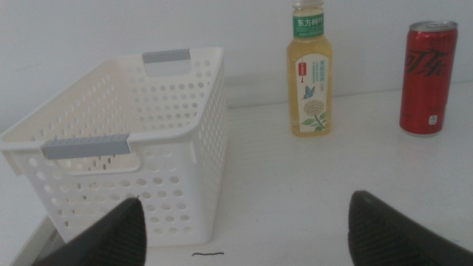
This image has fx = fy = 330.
Keeping the bottle at <309, 48> visible while masking the red can at <432, 35>, from which side of the image should a card slide in: right or left?
=> right
If the picture were mirrored vertically, on which side of the bottle at <309, 48> would the red can at <432, 35> show up, right or left?
=> right
